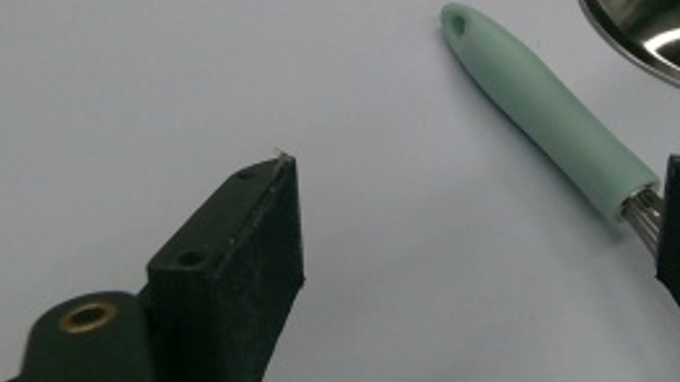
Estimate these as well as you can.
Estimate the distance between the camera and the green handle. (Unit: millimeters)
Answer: 194 mm
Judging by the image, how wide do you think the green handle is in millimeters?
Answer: 23 mm
